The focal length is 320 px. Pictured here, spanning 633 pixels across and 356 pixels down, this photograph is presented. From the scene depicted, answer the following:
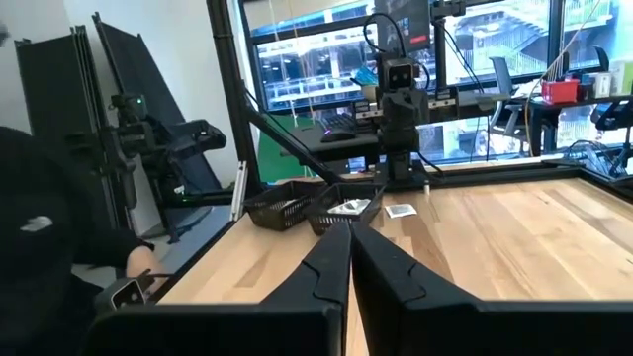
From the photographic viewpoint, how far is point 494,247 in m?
0.46

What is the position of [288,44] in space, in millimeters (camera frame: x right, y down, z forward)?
(-372, -1400, 3363)

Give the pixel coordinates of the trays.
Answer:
(335,207)

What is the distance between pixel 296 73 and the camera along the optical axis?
11.206 feet

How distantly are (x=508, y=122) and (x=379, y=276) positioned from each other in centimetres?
312.1

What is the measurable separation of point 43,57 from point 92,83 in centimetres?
36.5

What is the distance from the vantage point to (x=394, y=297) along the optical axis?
0.06 m

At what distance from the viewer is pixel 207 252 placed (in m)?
0.58

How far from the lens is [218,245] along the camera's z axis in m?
0.60

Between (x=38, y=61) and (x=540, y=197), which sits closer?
(x=540, y=197)

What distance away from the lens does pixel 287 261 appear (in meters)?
0.51

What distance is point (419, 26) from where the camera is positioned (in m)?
1.05

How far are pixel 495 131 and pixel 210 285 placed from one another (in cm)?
302.6

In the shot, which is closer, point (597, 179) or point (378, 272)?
point (378, 272)

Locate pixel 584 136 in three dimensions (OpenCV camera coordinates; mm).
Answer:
(2362, -372, 2877)

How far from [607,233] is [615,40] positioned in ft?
11.22

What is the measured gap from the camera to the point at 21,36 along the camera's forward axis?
6.964ft

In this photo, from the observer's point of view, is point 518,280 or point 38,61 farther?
point 38,61
